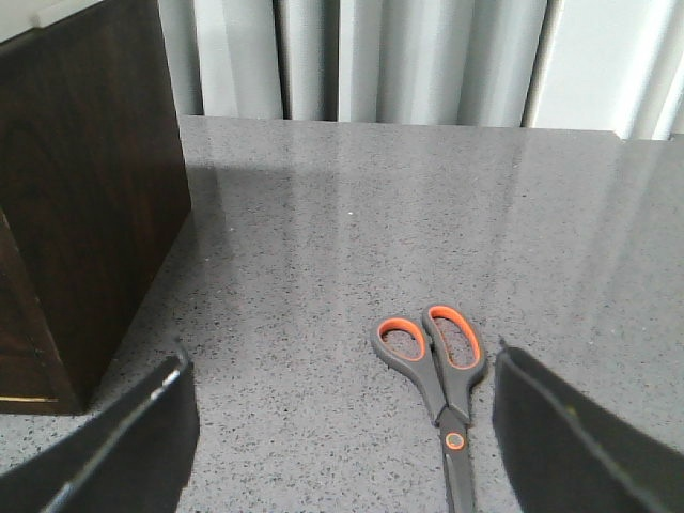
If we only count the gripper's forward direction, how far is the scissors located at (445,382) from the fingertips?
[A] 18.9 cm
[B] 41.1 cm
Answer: [A]
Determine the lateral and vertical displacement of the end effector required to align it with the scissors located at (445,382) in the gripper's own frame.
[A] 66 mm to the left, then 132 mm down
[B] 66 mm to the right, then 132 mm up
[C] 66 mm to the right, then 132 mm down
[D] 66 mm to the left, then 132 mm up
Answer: [C]
